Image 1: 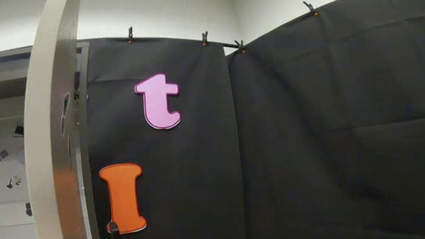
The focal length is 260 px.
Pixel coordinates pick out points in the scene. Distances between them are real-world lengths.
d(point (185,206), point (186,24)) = 1138 millimetres
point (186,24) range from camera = 1409 millimetres
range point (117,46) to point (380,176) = 1290 millimetres
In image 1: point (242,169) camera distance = 1252 millimetres
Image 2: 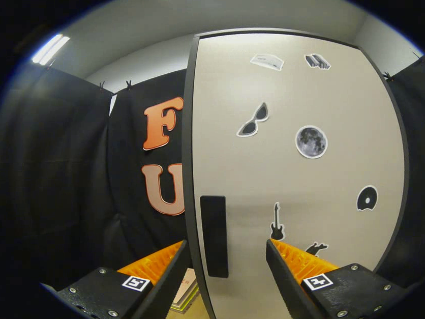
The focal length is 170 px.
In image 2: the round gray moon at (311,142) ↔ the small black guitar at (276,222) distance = 122 millimetres
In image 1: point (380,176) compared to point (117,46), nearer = point (380,176)
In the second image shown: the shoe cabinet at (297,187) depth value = 179 millimetres
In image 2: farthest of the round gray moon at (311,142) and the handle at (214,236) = the handle
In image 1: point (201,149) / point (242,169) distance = 247 millimetres
